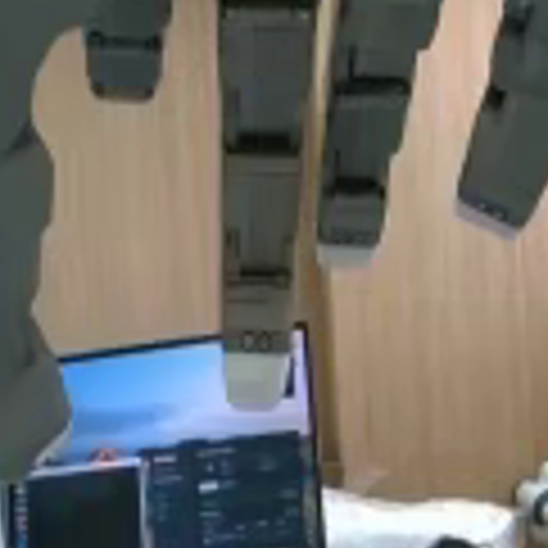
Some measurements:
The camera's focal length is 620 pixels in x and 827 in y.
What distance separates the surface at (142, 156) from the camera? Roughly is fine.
Around 268 cm.

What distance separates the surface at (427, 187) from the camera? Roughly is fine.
Around 267 cm.

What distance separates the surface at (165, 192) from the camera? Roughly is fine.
Around 268 cm.

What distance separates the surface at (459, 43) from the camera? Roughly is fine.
Around 276 cm.

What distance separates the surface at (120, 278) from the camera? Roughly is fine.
Around 262 cm.

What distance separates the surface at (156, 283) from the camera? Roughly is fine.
Around 264 cm.

